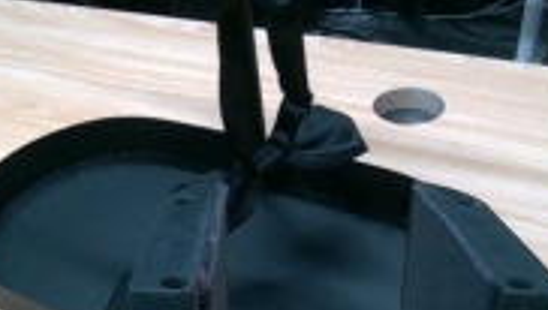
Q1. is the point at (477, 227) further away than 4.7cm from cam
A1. yes

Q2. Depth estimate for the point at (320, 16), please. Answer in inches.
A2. 82.4in

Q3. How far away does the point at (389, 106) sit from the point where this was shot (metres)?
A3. 0.469m

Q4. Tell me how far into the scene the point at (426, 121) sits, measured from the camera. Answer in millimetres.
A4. 447mm

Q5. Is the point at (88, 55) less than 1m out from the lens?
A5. yes

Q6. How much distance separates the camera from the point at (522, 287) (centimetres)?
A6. 7.4cm

